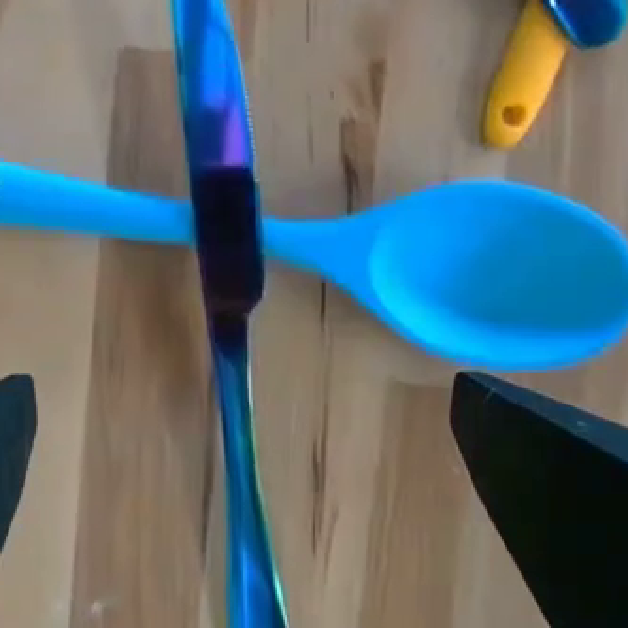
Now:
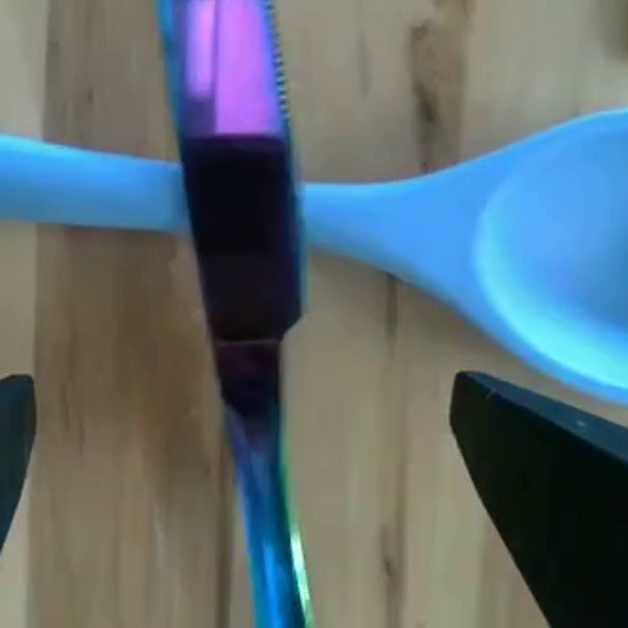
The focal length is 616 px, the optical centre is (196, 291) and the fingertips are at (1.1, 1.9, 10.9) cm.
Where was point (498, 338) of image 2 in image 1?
[387, 323]
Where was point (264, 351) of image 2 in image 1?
[239, 320]
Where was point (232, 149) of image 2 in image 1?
[221, 174]
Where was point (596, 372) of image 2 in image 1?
[448, 345]
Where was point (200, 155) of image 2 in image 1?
[201, 179]
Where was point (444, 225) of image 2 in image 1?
[358, 248]
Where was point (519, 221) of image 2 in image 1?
[405, 249]
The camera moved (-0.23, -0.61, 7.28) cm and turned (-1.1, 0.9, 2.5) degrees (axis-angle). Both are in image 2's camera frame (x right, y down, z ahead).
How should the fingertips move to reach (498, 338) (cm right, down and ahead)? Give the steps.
In image 1: (387, 323)
Lens distortion: small
With the camera's turn undone = (387, 323) rotated by (1.1, -0.9, -2.5) degrees = (377, 303)
Shift in x = 377 - 498 = -121 px
Pixels from centre = 377 - 196 = 181 px
Depth = (focal length · move right - pixels from centre · move ahead) / shift = (616 · (-0.23) - 181 · 7.28) / (-121) = (-141.68 - 1317.68) / (-121) = -1459.36 / (-121) = 12.1 cm
Right of the camera = (x - centre x) · depth / focal length = (498 - 196) · 12.1 / 616 = 5.9 cm
Down from the camera = (y - centre y) · depth / focal length = (338 - 291) · 12.1 / 616 = 0.9 cm
From the fingertips = (right, down, depth) - fingertips = (5.9, 0.9, 12.1) - (1.1, 1.9, 10.9) = (4.8, -1.0, 1.2) cm
Between the fingers? maybe
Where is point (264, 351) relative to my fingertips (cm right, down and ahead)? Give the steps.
In image 1: (239, 320)
Lens distortion: small
With the camera's turn undone = (239, 320) rotated by (1.1, -0.9, -2.5) degrees = (230, 306)
Shift in y = 306 - 351 = -45 px
Pixels from centre = 306 - 291 = 15 px
Depth = (focal length · move down - pixels from centre · move ahead) / shift = (616 · (-0.61) - 15 · 7.28) / (-45) = (-375.76 - 109.2) / (-45) = -484.96 / (-45) = 10.8 cm
Right of the camera = (x - centre x) · depth / focal length = (264 - 196) · 10.8 / 616 = 1.2 cm
Down from the camera = (y - centre y) · depth / focal length = (351 - 291) · 10.8 / 616 = 1.1 cm
From the fingertips = (right, down, depth) - fingertips = (1.2, 1.1, 10.8) - (1.1, 1.9, 10.9) = (0.1, -0.8, -0.1) cm
Between the fingers? yes
